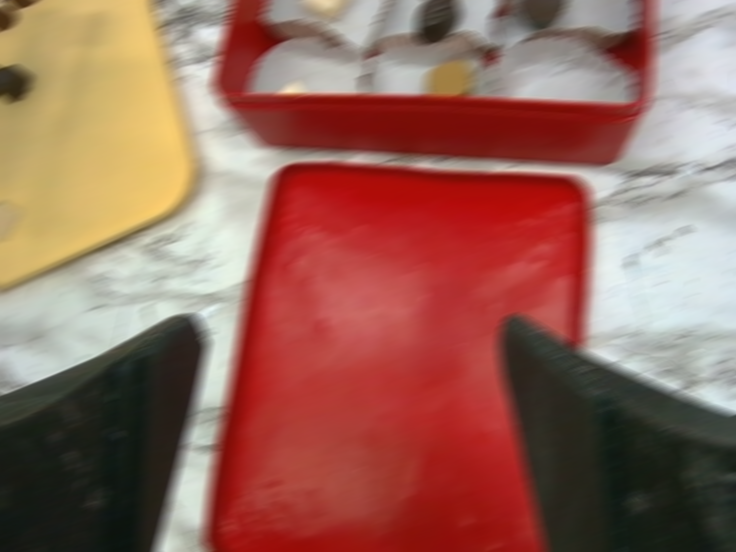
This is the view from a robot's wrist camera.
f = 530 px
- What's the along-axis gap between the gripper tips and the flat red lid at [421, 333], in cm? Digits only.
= 9.1
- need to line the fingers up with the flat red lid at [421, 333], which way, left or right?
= right
